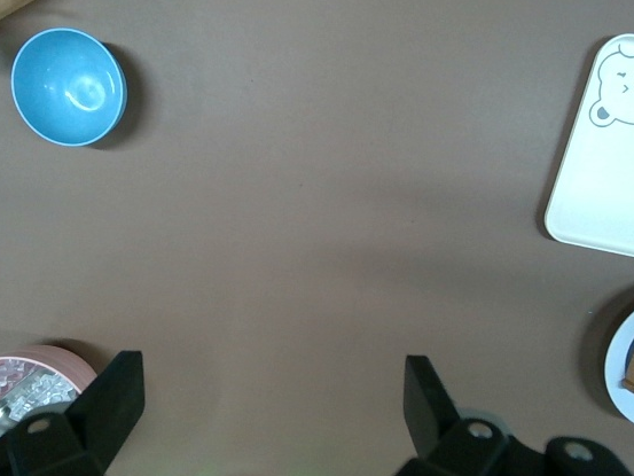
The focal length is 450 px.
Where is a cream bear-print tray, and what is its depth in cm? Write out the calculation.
Location: (609, 195)
Opposite edges: (605, 45), (605, 250)
Apparent size = 250 - 45 = 205 px
Actual size ≈ 26.4 cm
Depth = focal length · actual size / apparent size = 450 · 26.4 / 205 = 58.0 cm
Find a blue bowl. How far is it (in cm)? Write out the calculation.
Location: (68, 83)
Opposite edges: (29, 125), (106, 48)
Apparent size = √((106 - 29)² + (125 - 48)²) = 109 px
Actual size ≈ 13.4 cm
Depth = focal length · actual size / apparent size = 450 · 13.4 / 109 = 55.3 cm
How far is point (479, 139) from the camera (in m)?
0.572
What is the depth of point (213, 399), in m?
0.652
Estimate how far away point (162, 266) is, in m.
0.615
